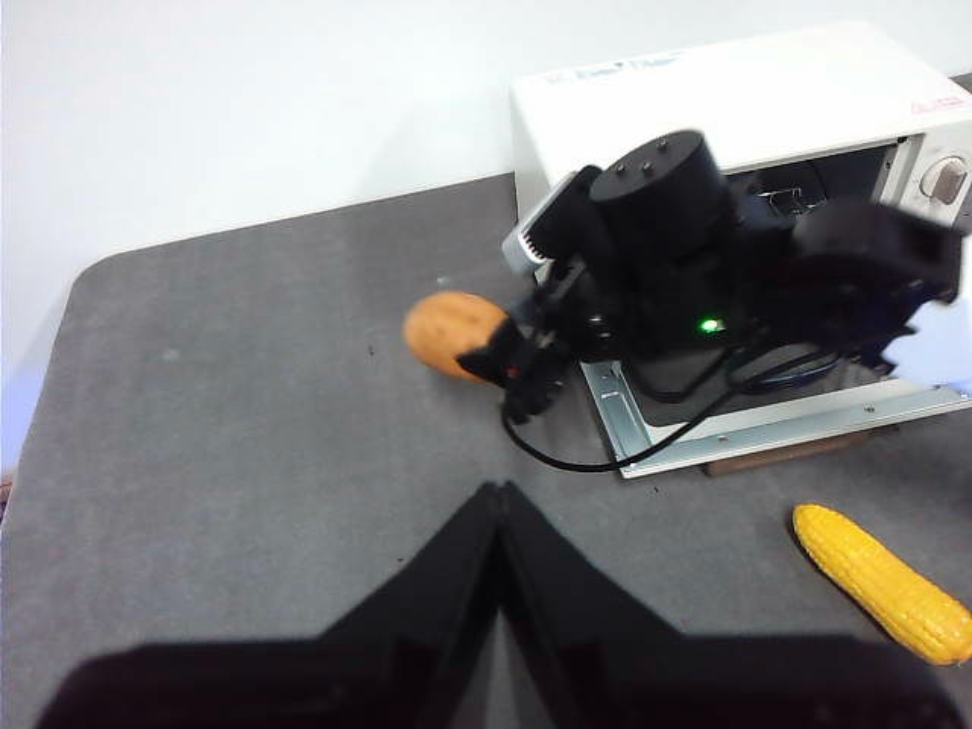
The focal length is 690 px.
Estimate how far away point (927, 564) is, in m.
0.508
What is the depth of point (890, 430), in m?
0.588
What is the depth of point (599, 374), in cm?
60.4
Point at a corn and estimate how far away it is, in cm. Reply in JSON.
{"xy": [922, 615], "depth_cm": 44.4}
